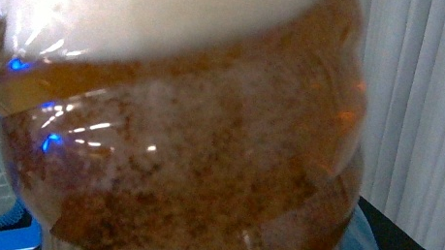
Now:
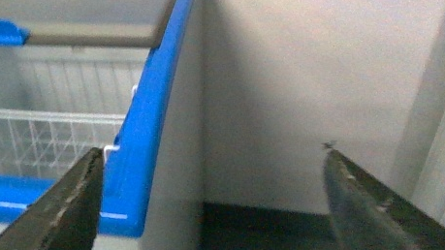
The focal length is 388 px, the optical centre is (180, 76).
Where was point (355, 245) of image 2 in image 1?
on the gripper
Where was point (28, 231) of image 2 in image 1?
on the gripper
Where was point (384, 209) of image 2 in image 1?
on the gripper
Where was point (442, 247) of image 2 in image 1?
on the gripper
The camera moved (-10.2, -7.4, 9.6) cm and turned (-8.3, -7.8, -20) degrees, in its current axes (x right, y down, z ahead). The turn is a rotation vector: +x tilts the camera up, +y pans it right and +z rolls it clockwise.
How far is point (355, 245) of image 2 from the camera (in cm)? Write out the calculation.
Same point in image 1: it moves with the camera, so can't triangulate
Estimated depth ~ 8.4 cm
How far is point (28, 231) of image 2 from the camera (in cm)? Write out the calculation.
Same point in image 1: it moves with the camera, so can't triangulate
Estimated depth ~ 7.0 cm
